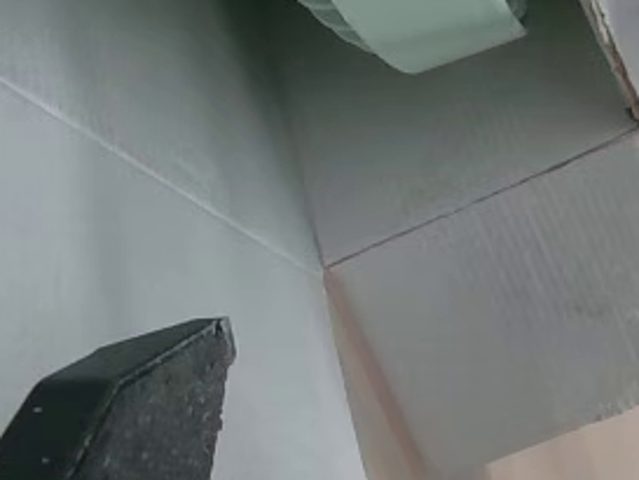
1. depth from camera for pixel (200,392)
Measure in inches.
3.9 inches
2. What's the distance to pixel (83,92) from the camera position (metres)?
0.158 metres
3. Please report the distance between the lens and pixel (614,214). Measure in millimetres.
201 millimetres
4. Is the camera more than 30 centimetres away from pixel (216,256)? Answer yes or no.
No
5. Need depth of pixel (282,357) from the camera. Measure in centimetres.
18.5 centimetres
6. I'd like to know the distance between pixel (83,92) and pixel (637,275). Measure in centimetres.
12.3 centimetres
